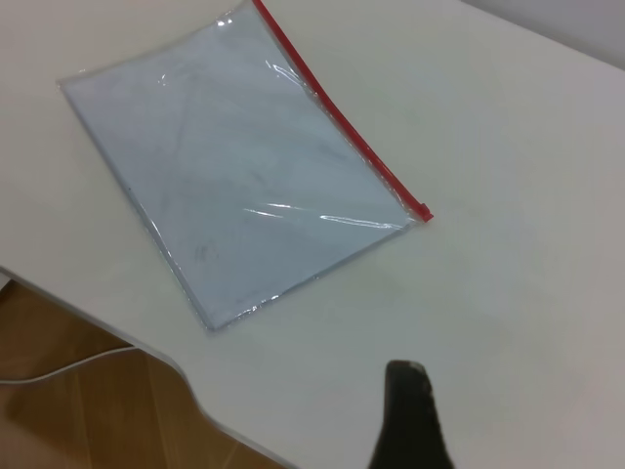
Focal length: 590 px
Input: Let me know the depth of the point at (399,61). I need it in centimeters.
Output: ~67.7 cm
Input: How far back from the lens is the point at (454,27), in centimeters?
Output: ~71.9 cm
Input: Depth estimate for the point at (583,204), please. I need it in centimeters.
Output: ~59.9 cm
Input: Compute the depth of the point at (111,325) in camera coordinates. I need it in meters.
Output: ~0.477 m
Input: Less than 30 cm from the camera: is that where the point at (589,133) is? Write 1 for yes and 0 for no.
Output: 0
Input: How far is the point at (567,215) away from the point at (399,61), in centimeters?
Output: ~25.0 cm
